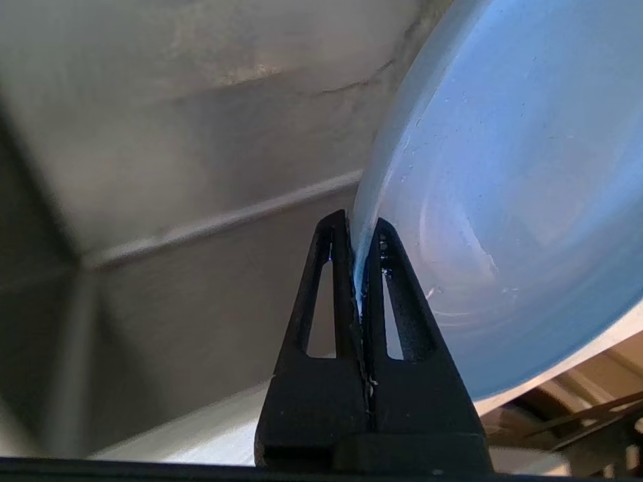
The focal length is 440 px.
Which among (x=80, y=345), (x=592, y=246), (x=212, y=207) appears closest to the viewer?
(x=592, y=246)

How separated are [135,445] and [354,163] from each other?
32.9 cm

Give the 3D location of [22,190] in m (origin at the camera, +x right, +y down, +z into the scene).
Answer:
(-0.231, -0.039, 0.327)

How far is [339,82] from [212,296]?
238 millimetres

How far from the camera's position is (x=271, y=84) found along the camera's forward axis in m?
0.397

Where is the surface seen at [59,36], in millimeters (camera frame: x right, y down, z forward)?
(-192, -150, 312)

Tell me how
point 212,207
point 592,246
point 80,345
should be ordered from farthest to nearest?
1. point 212,207
2. point 80,345
3. point 592,246

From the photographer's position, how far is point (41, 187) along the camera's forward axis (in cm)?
34.2

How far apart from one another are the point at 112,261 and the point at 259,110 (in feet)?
0.628

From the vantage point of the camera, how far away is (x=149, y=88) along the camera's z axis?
353mm

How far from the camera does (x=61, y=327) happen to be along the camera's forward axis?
302 mm

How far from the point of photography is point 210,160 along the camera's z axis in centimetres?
39.8

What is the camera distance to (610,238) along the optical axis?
0.216 metres

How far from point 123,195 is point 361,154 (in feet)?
0.770

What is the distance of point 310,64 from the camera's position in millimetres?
406

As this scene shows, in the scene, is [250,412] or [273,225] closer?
[250,412]

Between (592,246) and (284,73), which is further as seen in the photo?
(284,73)

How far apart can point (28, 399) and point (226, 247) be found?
0.202 metres

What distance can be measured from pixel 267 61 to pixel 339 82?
0.074m

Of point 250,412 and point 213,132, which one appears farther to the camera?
point 213,132

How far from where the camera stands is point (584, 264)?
8.41 inches

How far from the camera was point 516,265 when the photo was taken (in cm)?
20.0

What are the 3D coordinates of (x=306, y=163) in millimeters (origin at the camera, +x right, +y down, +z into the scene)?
(-16, -78, 440)
